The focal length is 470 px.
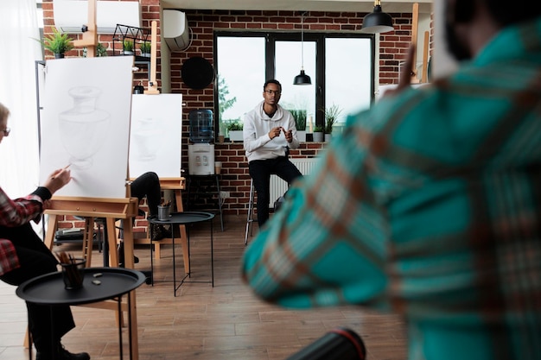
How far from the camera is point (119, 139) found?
2.38 m

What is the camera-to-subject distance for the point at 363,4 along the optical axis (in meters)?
5.14

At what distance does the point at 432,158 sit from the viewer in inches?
17.6

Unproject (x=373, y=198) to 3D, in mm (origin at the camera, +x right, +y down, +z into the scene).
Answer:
(106, 19, 486)

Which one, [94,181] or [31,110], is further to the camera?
[31,110]

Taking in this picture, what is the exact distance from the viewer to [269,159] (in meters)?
4.38

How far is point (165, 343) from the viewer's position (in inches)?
90.8

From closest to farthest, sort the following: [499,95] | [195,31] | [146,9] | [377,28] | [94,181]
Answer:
[499,95], [94,181], [377,28], [146,9], [195,31]

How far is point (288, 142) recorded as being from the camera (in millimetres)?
4363

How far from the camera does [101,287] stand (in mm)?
1525

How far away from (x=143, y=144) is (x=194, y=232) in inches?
60.5

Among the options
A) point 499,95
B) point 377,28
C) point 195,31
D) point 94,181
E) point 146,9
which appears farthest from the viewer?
point 195,31

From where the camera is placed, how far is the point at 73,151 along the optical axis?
8.00 ft

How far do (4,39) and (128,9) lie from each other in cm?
108

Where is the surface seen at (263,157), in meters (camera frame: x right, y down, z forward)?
(-0.07, -0.21, 4.36)

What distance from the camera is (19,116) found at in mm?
4184

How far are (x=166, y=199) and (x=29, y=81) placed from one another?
169 cm

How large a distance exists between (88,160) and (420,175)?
223 cm

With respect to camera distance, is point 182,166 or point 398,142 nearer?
point 398,142

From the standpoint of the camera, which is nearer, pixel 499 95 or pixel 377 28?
pixel 499 95

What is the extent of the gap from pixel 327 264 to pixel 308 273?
0.09 feet

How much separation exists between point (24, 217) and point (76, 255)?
216 cm

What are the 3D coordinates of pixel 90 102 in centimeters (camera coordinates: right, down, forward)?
(-93, -40, 244)
